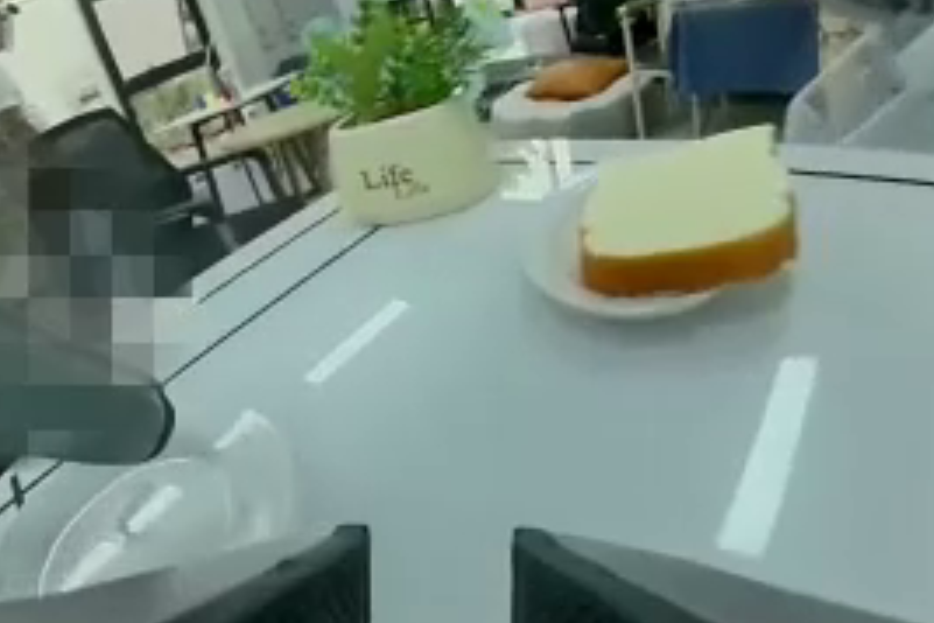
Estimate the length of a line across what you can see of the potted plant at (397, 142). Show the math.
True size ~ 15.4 cm
Edge pixels: (382, 2), (406, 218)
Size in pixels = sqrt((406 - 382)**2 + (218 - 2)**2) = 217 px
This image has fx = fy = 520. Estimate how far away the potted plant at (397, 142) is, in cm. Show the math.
Distance from the camera = focal length * true size / size in pixels = 520 * 15.4 / 217 = 36.9 cm
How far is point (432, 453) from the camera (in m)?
0.198
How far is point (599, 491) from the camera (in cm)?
16.2
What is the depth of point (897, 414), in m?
0.144
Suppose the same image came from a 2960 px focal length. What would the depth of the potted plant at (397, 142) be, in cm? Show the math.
Distance from the camera = focal length * true size / size in pixels = 2960 * 15.4 / 217 = 210.1 cm
